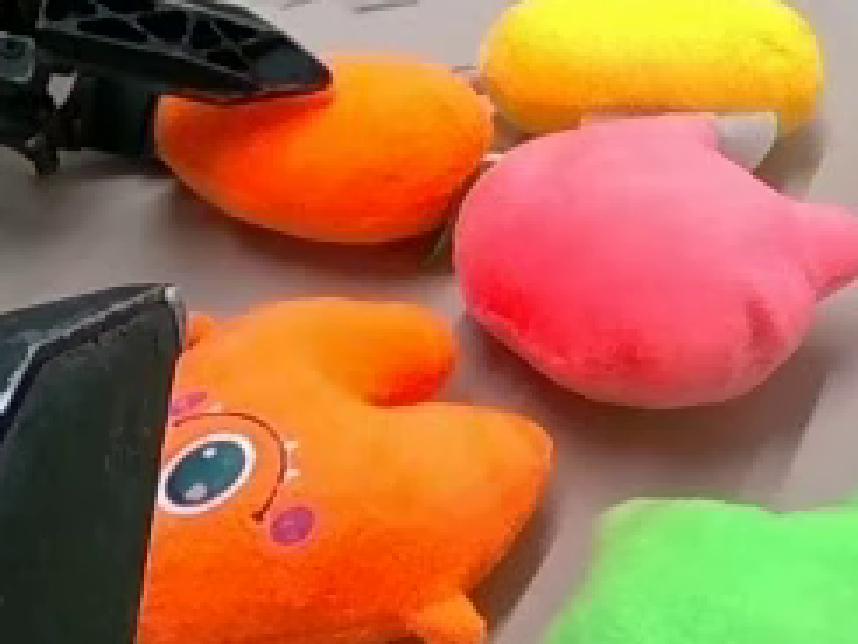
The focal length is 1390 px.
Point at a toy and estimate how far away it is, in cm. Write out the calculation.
Pixel: (330, 148)
Edges: (152, 152), (488, 152)
Span in pixels = 488 − 152 = 336 px
Physical span ≈ 9.5 cm
Distance from the camera = focal length × physical span / span in pixels = 1390 × 9.5 / 336 = 39.3 cm
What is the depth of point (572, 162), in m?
0.353
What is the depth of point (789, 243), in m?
0.340
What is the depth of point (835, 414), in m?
0.356
